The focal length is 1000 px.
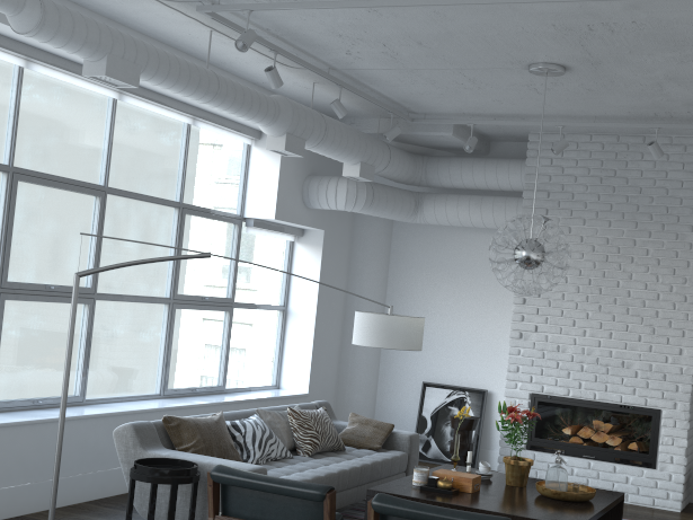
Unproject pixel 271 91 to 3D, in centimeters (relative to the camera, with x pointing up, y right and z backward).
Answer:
(143, -64, -862)

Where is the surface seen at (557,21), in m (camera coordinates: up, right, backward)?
(1.36, 1.20, -5.66)

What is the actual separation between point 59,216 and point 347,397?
590 inches

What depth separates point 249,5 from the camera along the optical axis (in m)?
5.84

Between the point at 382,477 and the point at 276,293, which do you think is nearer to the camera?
the point at 382,477

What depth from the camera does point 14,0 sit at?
514 cm

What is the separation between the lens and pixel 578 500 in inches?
241

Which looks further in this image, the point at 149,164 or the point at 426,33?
the point at 149,164

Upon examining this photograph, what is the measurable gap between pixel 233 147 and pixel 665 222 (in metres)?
34.8

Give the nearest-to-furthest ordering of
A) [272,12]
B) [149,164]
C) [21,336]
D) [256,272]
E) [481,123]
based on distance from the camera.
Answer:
[272,12] → [481,123] → [21,336] → [149,164] → [256,272]

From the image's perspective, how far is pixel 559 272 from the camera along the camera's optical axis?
6.50 m

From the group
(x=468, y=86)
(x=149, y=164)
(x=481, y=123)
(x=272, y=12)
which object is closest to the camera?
(x=272, y=12)

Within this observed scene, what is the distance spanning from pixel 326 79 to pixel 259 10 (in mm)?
2073

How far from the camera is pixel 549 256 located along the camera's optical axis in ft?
21.2

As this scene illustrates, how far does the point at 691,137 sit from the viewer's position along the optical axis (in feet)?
27.8

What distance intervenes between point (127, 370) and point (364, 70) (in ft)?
64.1

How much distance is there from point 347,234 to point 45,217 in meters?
14.7

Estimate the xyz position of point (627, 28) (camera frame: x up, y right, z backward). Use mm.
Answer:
(1320, 1601, -5630)

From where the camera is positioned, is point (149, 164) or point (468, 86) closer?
point (468, 86)

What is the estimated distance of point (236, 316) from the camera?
139ft

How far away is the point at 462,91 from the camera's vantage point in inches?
306

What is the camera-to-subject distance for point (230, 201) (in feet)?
136

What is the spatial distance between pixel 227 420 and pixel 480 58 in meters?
2.98
